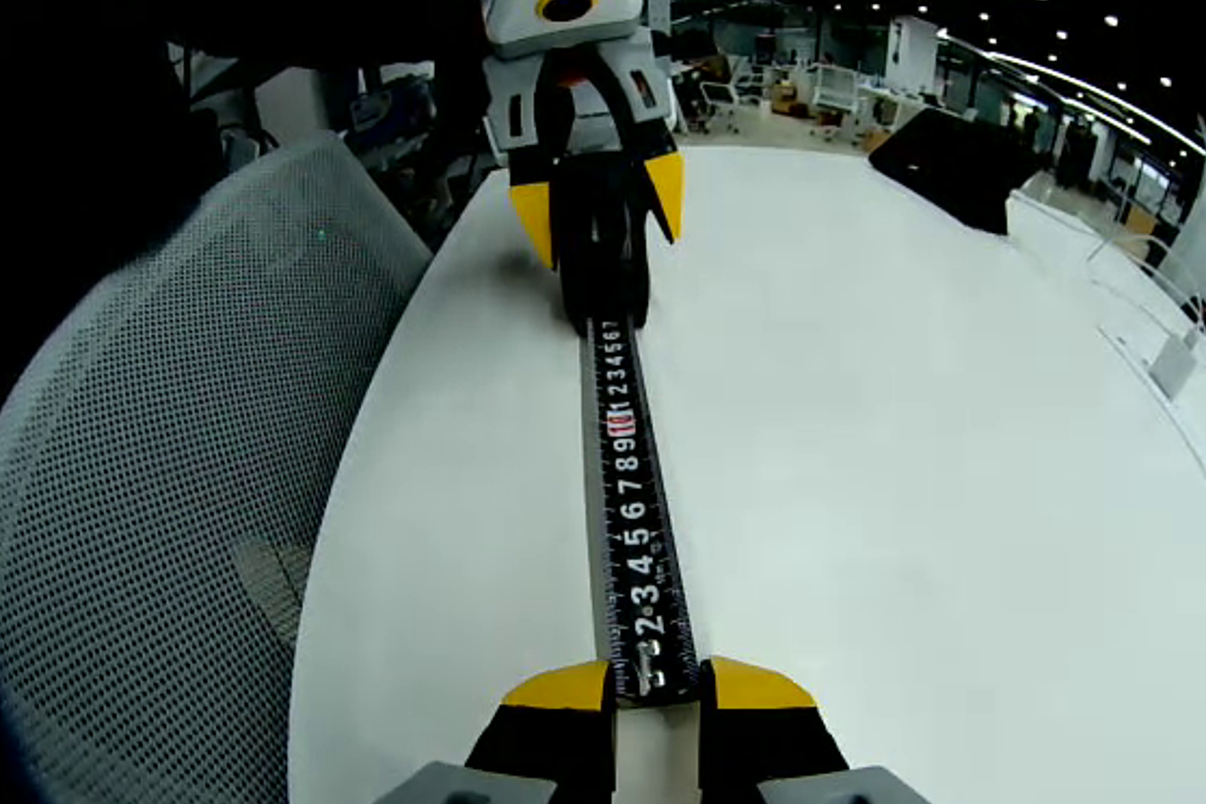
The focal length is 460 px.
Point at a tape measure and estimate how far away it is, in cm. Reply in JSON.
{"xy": [651, 653], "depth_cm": 11.8}
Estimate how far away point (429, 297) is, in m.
0.266
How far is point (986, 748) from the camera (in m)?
0.096
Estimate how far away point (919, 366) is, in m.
0.217
